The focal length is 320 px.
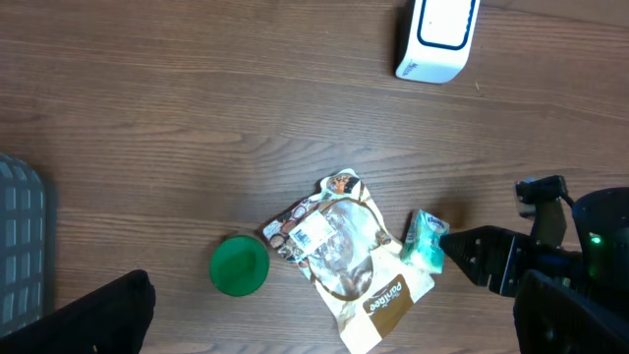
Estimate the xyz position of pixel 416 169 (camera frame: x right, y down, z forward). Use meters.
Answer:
(0.151, -0.012, 0.480)

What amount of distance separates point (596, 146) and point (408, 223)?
1.162 feet

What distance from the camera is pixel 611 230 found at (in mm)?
228

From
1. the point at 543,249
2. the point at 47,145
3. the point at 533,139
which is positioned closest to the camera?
the point at 543,249

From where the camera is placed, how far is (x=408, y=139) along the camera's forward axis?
48.2 centimetres

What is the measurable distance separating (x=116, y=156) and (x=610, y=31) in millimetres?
818

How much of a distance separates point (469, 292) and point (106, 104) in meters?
0.58

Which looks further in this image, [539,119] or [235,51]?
[539,119]

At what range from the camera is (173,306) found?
42.0 centimetres

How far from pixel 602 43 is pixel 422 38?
372mm

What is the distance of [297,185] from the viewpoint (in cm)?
45.5

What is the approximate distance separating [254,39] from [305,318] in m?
0.40

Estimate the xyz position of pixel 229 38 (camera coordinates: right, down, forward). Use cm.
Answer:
(-12.5, -20.1, 46.1)

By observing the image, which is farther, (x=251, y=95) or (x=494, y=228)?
(x=251, y=95)

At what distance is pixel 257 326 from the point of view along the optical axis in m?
0.43

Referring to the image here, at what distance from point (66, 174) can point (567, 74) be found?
778 millimetres

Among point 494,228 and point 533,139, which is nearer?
point 494,228

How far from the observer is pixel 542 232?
1.084 ft

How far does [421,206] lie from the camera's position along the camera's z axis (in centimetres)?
47.6

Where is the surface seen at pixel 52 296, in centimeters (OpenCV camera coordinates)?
(-32.9, 14.8, 39.5)

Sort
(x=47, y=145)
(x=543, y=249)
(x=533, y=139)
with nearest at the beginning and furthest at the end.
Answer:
(x=543, y=249) → (x=47, y=145) → (x=533, y=139)

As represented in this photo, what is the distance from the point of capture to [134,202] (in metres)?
0.42

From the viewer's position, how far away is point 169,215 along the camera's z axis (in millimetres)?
429
